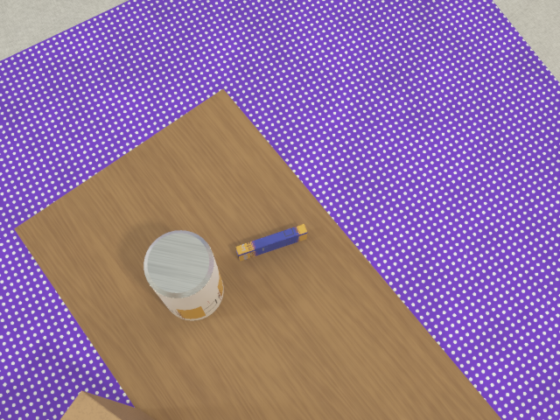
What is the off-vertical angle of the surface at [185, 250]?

approx. 90 deg

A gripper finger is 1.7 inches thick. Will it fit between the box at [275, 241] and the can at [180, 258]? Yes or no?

no

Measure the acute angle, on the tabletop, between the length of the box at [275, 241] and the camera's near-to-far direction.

approx. 71 deg

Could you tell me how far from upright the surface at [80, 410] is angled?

approx. 90 deg

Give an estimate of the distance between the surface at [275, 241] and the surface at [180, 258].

approx. 5.4 inches

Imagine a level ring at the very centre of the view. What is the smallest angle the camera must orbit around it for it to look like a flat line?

approx. 71 deg

